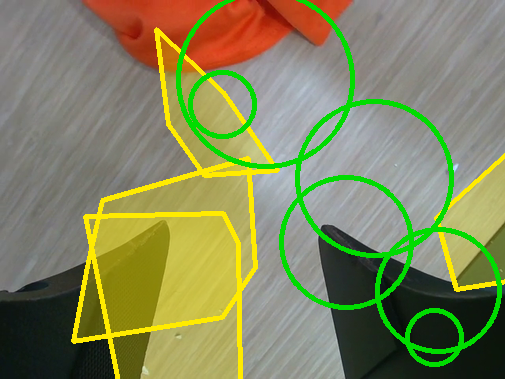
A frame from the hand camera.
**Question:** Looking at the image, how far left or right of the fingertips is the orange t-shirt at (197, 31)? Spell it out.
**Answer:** Left three centimetres

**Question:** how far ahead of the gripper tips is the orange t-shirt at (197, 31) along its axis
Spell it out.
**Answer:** Twelve centimetres

